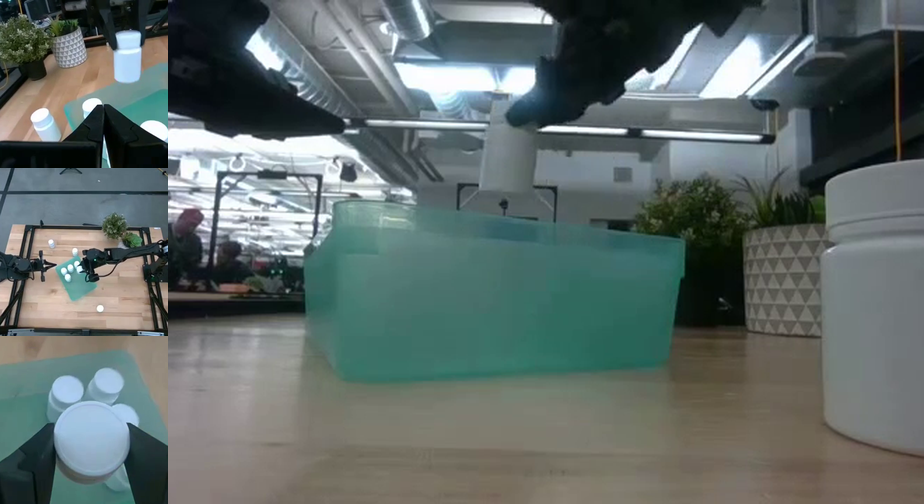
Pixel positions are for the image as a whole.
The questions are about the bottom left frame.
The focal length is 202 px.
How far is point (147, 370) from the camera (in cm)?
34.7
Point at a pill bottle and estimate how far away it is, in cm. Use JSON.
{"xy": [91, 443], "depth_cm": 9.2}
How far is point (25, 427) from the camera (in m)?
0.272
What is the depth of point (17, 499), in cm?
5.1
